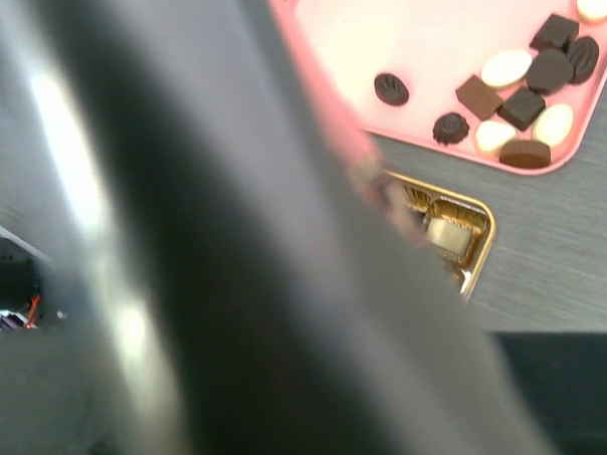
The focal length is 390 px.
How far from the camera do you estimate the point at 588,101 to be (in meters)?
0.295

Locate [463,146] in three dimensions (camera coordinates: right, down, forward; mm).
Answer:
(135, -69, 330)

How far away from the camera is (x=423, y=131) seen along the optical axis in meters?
0.347

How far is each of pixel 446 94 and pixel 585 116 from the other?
0.106 m

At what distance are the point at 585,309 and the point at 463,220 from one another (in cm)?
10.7

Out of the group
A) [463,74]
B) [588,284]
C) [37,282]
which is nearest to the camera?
[588,284]

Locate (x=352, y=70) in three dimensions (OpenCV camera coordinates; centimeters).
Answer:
(4.8, -15.4, 38.4)

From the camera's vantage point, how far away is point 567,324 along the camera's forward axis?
0.284 m

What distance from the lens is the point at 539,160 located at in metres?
0.297

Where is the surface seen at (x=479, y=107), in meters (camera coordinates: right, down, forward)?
(0.145, -0.098, 0.319)

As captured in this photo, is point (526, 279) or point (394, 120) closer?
point (526, 279)

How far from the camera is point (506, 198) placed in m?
0.313

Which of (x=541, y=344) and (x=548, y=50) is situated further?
(x=548, y=50)

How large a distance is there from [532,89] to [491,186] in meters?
0.081

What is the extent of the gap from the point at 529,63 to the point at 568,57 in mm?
26

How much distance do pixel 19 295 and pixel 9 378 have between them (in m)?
0.559

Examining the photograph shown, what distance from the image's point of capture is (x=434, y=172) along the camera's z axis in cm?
33.9

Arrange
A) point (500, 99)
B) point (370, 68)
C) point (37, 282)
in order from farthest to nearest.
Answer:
point (37, 282)
point (370, 68)
point (500, 99)

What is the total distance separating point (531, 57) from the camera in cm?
31.2

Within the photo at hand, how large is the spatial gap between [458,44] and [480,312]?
0.234 m

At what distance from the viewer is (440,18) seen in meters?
0.356

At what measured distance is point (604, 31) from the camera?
299mm

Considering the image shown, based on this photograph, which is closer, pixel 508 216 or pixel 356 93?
pixel 508 216
